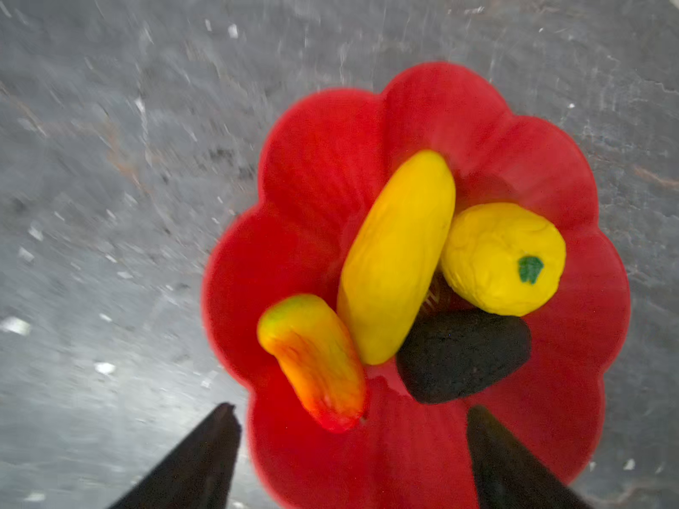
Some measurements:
A puck slides from the dark bumpy fruit @ column 461, row 350 horizontally toward the right border of the image. Will it go over the image's central vertical line?
No.
With x set to the long yellow oval fruit @ column 393, row 255's center column, would img[:, :x] contain the round yellow fruit @ column 503, row 250's center?
No.
The dark bumpy fruit @ column 461, row 350 would fall on which page of a book spread, right or left, if the image is printed mirrored?
Left.
